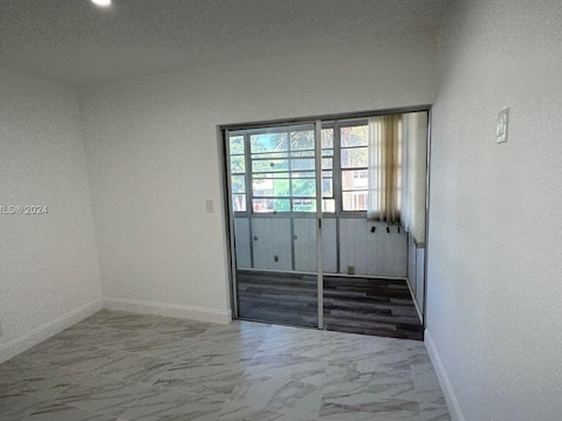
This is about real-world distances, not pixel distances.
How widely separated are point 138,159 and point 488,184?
2920mm

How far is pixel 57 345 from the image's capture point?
8.81 ft

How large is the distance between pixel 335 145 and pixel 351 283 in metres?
1.89

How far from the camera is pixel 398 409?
6.21 feet

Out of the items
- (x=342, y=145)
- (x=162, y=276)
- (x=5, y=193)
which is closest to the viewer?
(x=5, y=193)

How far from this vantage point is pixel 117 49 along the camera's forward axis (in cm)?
228

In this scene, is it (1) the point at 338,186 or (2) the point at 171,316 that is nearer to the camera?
(2) the point at 171,316

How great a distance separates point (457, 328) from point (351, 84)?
1.87m

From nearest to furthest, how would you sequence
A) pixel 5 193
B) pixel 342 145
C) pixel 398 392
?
pixel 398 392 → pixel 5 193 → pixel 342 145

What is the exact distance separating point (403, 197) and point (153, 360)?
10.8ft

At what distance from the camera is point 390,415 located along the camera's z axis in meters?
1.85

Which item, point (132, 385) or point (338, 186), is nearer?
point (132, 385)

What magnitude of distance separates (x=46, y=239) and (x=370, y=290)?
3563 millimetres

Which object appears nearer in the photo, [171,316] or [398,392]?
[398,392]

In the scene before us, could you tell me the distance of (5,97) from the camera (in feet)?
8.08

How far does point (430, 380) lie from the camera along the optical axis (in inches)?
84.7

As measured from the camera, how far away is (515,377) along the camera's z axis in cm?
110

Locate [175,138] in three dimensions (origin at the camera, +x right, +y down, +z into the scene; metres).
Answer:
(-1.03, -0.70, 2.88)

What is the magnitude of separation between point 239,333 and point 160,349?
701mm

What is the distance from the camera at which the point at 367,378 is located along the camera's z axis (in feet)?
7.18

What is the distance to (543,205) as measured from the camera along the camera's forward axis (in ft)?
3.06

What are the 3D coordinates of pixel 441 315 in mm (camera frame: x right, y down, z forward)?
(1113, 726, 2118)

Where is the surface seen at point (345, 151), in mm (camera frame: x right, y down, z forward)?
(893, -822, 4196)
